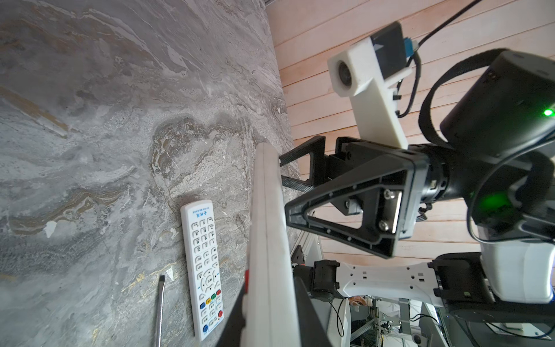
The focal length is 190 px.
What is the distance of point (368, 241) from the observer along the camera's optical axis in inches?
5.26

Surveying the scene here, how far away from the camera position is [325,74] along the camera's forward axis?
650 mm

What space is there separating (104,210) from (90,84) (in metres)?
0.125

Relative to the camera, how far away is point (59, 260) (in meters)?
0.172

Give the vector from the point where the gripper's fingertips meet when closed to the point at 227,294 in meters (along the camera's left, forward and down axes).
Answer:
(0.077, 0.252, 0.141)

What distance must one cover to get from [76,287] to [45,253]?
0.130 feet

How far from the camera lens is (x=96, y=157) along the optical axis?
202 millimetres

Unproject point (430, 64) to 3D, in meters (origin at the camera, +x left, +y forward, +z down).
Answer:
(-0.441, 0.536, -0.297)

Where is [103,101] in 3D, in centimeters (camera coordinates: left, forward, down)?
(18.3, 21.2, -7.9)

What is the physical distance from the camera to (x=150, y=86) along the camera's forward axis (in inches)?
10.16

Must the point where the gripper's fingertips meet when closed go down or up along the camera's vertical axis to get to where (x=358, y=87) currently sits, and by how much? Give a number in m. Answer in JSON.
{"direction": "up", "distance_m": 0.114}

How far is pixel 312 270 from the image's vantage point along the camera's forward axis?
528 millimetres

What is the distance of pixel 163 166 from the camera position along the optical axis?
264mm

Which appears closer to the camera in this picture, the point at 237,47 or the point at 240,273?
the point at 240,273

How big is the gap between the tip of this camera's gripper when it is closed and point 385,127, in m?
0.144

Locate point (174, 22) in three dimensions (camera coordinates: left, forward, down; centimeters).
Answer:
(15.0, 30.1, -22.6)

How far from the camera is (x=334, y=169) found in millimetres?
219

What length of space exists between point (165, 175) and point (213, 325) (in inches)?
8.61

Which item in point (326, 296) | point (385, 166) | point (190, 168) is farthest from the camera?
point (326, 296)

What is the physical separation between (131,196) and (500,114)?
0.345 m

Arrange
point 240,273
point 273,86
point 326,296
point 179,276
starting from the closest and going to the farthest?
point 179,276 < point 240,273 < point 326,296 < point 273,86

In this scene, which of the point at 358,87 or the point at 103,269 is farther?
the point at 103,269

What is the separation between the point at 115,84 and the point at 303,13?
0.623 m

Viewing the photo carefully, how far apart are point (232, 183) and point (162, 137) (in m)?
0.151

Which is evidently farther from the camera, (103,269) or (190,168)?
(190,168)

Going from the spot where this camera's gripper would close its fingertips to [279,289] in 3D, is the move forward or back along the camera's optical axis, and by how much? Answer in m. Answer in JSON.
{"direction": "back", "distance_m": 0.027}

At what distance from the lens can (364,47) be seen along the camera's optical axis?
137 millimetres
